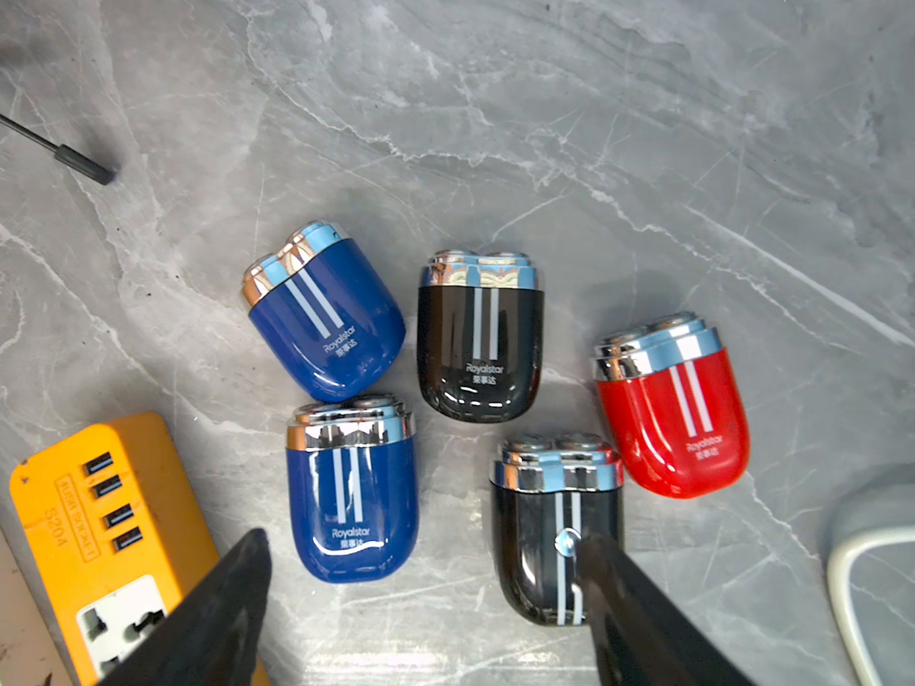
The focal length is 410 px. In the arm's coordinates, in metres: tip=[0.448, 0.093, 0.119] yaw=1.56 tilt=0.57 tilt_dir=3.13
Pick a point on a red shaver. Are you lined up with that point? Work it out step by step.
Red shaver: at (670, 396)
Spot straight below the gripper: (428, 454)
Error right in the image ≈ 0.101 m
Error up in the image ≈ 0.029 m
Image right, in the arm's axes = (cos(yaw), sin(yaw)) = (cos(1.56), sin(1.56)) = (0.011, 1.000)
Image up, in the arm's axes = (-sin(yaw), cos(yaw)) = (-1.000, 0.011)
Move = error right · image right + error up · image up = 0.101 · (0.011, 1.000) + 0.029 · (-1.000, 0.011) = (-0.028, 0.101) m
Target = tip + move = (0.448, 0.093) + (-0.028, 0.101) = (0.420, 0.194) m
Length of the move = √((-0.028)² + 0.101²) = 0.105 m
Lined up (within 0.02 m)? 0.105 ≥ 0.02, so no
